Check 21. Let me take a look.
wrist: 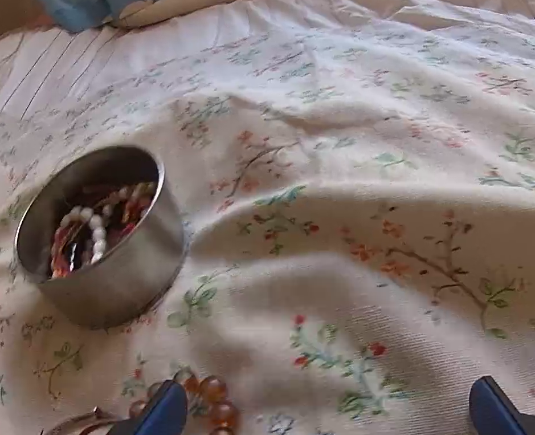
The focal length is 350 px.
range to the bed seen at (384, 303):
5.1 in
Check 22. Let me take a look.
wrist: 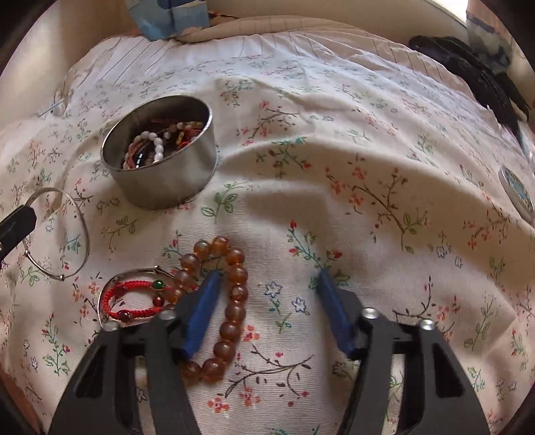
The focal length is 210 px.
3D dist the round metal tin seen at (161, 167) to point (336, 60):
18.0 in
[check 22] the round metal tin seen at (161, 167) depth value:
4.6 in
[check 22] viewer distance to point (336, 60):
13.1 in
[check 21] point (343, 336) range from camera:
5.0 in
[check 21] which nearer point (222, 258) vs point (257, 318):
point (257, 318)
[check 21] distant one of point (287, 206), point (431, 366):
point (287, 206)
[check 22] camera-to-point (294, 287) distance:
4.2 in
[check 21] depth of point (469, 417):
3.6 in
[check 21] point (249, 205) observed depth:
7.1 in
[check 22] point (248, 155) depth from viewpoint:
6.2 in
